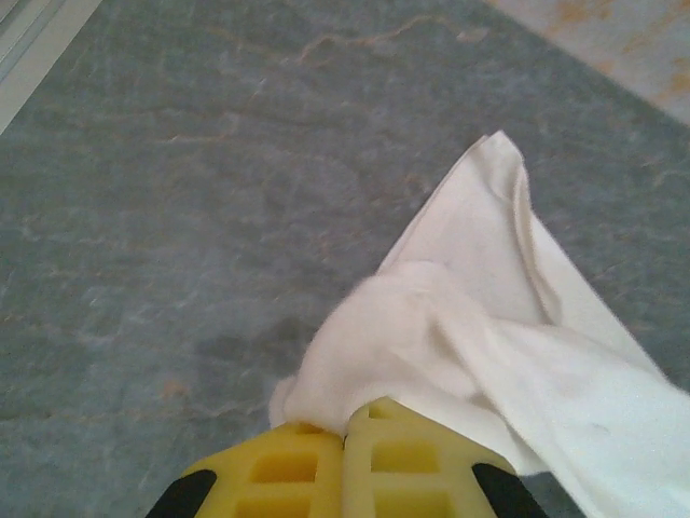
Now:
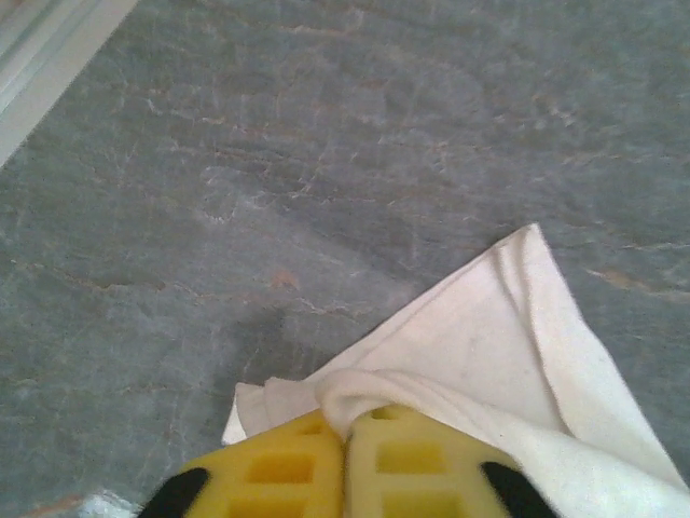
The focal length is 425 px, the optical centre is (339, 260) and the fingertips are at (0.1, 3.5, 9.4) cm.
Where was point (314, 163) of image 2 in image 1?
[197, 270]
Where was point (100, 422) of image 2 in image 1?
out of view
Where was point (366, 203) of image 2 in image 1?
[252, 302]
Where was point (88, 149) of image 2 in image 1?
out of view
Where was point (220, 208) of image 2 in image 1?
[105, 328]
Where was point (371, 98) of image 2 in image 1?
[250, 199]
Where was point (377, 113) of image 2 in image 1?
[257, 213]
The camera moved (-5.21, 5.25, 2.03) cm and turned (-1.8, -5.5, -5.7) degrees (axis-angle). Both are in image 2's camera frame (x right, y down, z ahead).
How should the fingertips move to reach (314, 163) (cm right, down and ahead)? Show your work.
Match in image 1: (197, 270)
Lens distortion: small
With the camera's turn undone = (197, 270) rotated by (1.8, 5.5, 5.7) degrees = (241, 245)
Shift in y = 245 - 163 = 82 px
Pixels from centre = 245 - 260 = -15 px
Depth = (focal length * move down - pixels from centre * move ahead) / shift = (425 * 5.25 - (-15) * 2.03) / 82 = (2231.25 - (-30.45)) / 82 = 2261.7 / 82 = 27.6 cm
Right of the camera = (x - centre x) * depth / focal length = (314 - 339) * 27.6 / 425 = -1.6 cm
Down from the camera = (y - centre y) * depth / focal length = (163 - 260) * 27.6 / 425 = -6.3 cm
From the fingertips = (right, down, depth) - fingertips = (-1.6, -6.3, 27.6) - (0.1, 3.5, 9.4) = (-1.7, -9.8, 18.2) cm
Between the fingers? no
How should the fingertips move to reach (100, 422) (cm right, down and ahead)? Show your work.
Match in image 1: out of view, so can't triangulate
Depth: about 23.0 cm
Right of the camera: about -13.1 cm
Down from the camera: about 8.9 cm
From the fingertips = (right, down, depth) - fingertips = (-13.1, 8.9, 23.0) - (0.1, 3.5, 9.4) = (-13.2, 5.4, 13.6) cm
Between the fingers? no
